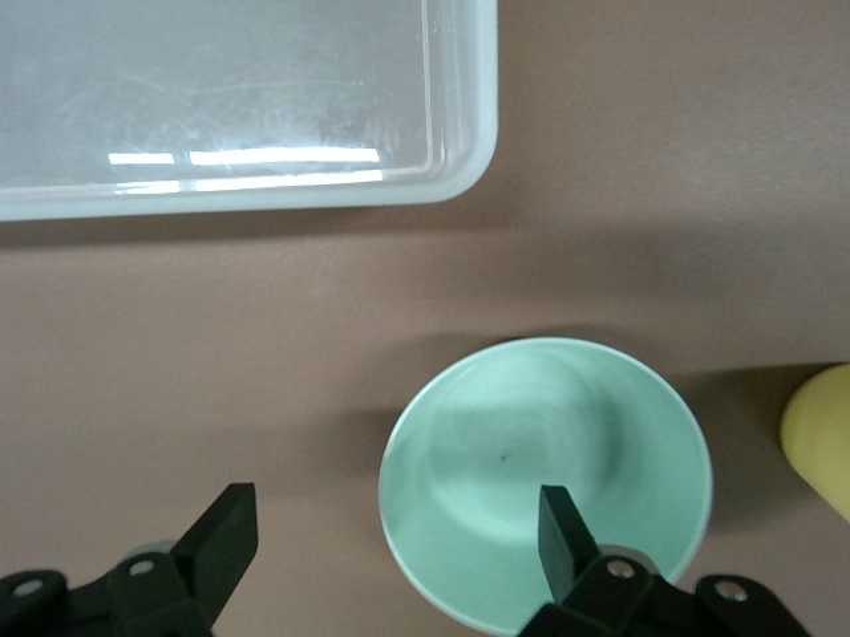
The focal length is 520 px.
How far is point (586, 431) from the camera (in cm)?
21.8
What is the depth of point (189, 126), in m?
0.21
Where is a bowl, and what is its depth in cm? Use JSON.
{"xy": [526, 414], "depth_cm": 21.8}
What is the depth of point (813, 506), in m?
0.23
